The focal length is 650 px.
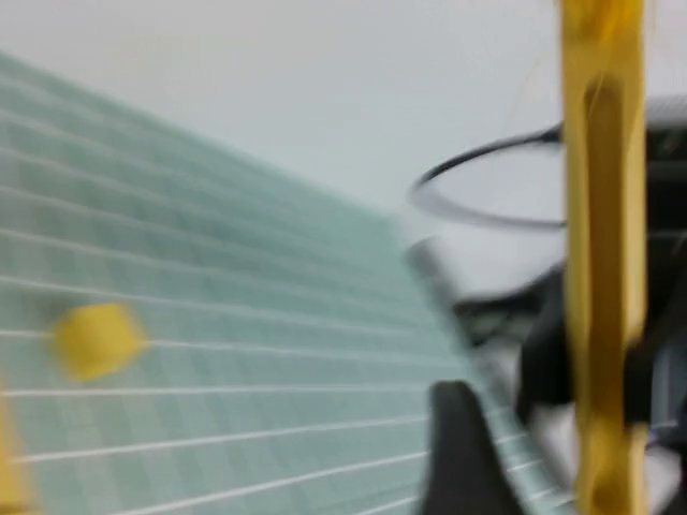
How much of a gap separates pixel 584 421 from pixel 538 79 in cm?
75.5

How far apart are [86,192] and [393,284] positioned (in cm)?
46.4

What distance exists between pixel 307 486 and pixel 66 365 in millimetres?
209

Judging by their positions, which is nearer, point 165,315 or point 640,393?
point 640,393

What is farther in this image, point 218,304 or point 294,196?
point 294,196

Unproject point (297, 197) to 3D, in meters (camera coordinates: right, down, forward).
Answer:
(-0.054, -0.088, 0.834)

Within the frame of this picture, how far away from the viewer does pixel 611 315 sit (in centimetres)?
17.4

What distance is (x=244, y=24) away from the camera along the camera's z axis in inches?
24.28

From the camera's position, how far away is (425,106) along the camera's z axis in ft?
2.711

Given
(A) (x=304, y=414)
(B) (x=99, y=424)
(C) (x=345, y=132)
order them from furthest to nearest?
(C) (x=345, y=132), (A) (x=304, y=414), (B) (x=99, y=424)

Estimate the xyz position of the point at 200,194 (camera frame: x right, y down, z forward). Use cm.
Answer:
(-14.2, -7.4, 66.4)

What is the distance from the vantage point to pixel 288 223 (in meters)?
0.770

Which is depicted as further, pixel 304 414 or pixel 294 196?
pixel 294 196

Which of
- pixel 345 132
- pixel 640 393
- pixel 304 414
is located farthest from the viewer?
pixel 345 132

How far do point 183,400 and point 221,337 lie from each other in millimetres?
88

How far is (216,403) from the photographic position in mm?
496

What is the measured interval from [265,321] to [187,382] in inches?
5.43

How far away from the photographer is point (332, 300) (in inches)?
29.00

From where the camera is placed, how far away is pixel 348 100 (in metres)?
0.764

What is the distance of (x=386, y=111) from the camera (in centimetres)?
80.7

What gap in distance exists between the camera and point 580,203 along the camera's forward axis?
0.172 meters

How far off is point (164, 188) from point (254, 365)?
0.198m

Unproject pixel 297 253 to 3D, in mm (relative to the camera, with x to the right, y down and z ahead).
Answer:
(-48, -15, 745)
